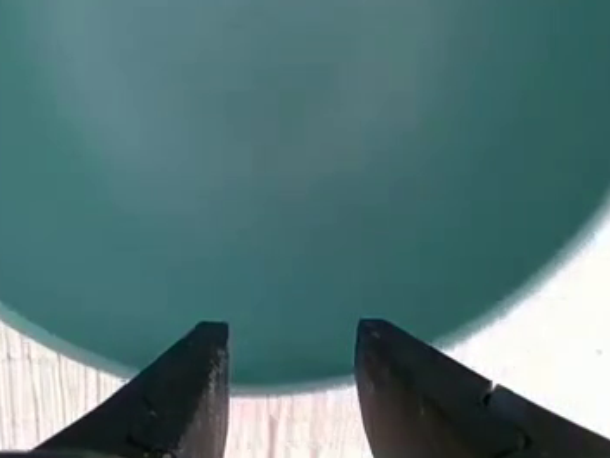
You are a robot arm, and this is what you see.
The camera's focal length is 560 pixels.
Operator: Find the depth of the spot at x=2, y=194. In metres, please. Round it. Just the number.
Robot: 0.12
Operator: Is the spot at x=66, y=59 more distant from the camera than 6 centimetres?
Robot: Yes
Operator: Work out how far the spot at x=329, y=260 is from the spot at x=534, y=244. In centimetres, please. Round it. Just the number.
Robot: 5
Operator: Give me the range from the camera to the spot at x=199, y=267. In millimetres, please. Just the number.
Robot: 141
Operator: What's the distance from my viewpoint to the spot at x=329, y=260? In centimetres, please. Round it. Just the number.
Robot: 15
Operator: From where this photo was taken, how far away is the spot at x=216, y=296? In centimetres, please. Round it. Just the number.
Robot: 14
